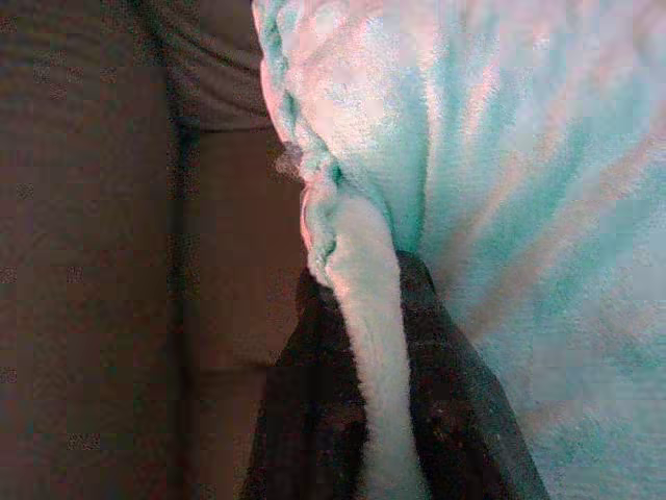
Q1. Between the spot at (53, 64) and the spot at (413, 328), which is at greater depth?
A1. The spot at (53, 64).

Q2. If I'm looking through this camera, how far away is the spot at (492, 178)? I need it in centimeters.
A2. 9.4 cm.

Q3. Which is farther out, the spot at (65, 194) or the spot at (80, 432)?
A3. The spot at (65, 194).

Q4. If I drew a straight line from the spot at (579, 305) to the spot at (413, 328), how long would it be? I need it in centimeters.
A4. 4.0 cm.

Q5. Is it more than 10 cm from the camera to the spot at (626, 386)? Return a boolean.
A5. False

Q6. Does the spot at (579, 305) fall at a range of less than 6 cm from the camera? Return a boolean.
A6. False

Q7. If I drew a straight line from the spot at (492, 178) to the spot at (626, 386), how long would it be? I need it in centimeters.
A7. 4.7 cm.

